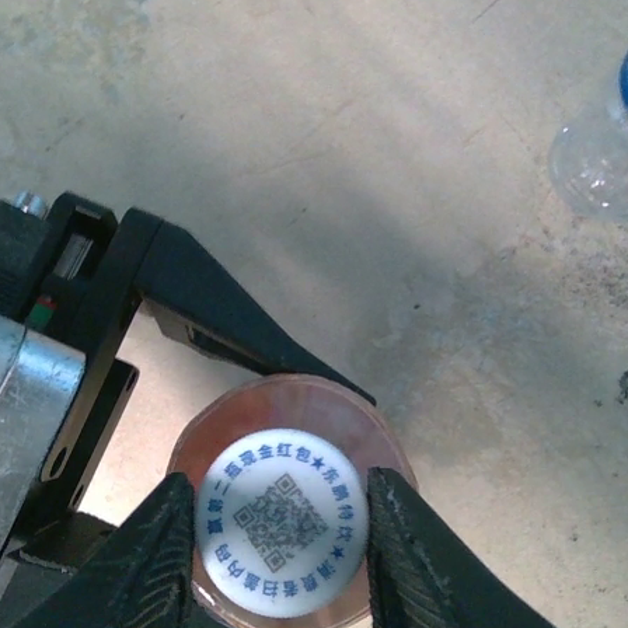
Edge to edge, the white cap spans 2.8 centimetres.
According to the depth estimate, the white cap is 9.2 centimetres from the camera.
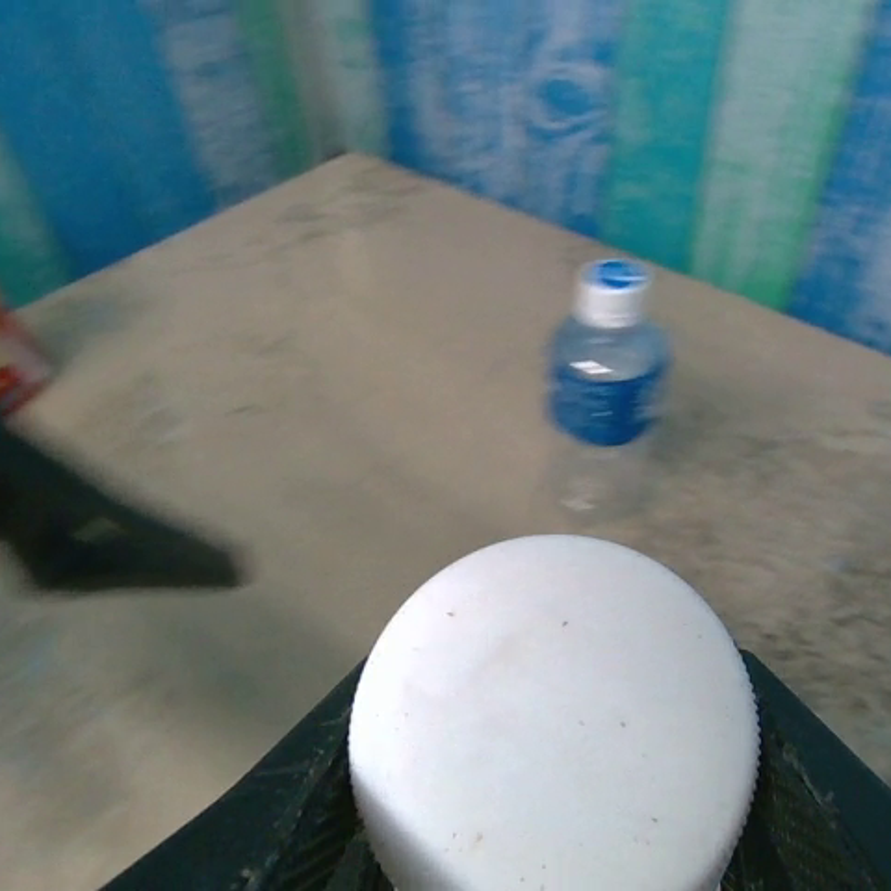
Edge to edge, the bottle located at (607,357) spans 5.7 centimetres.
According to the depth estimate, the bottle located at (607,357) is 36.3 centimetres from the camera.
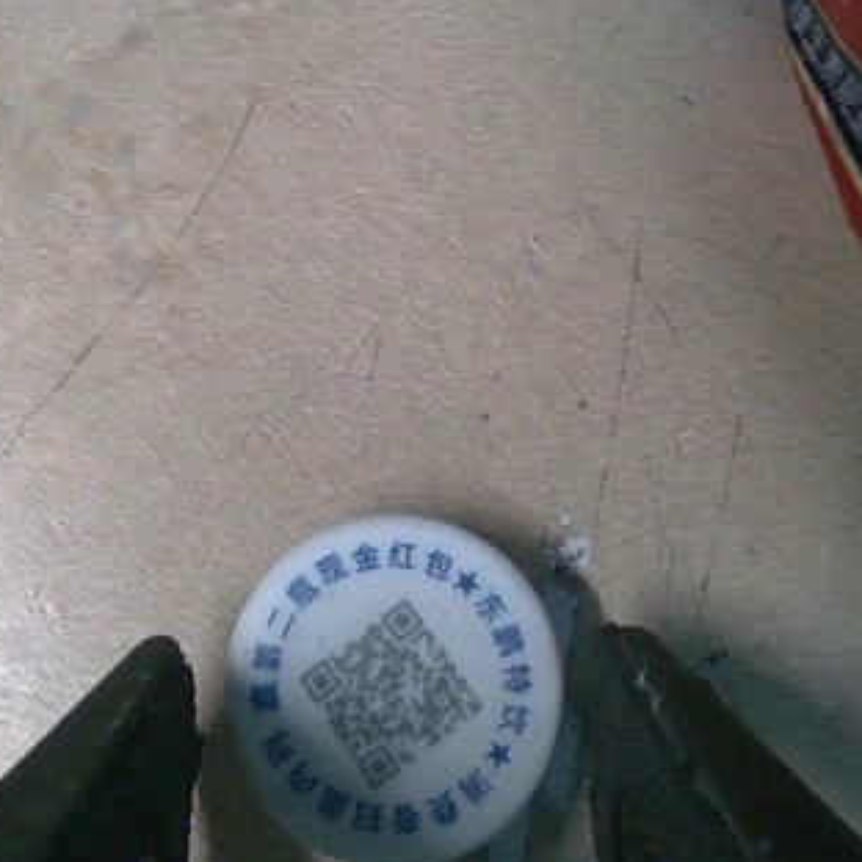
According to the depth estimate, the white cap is 9.3 centimetres from the camera.
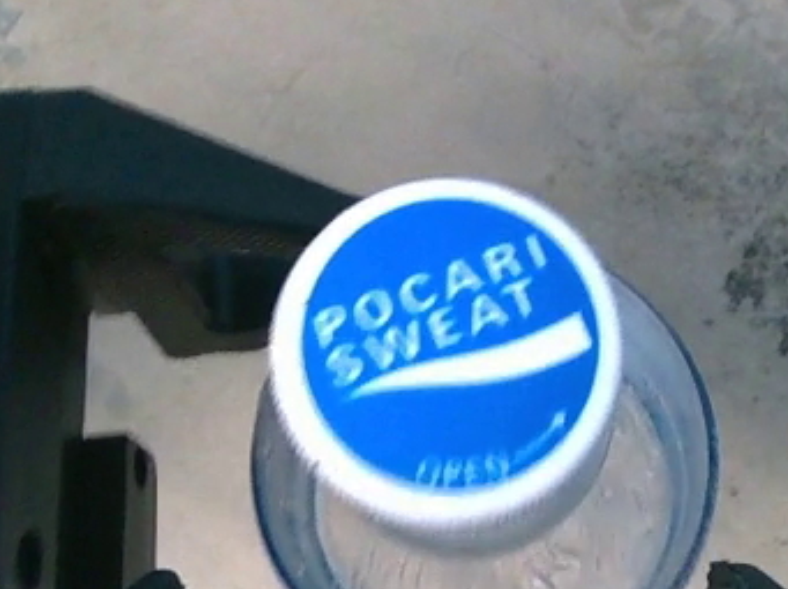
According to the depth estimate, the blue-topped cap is 7.3 centimetres from the camera.
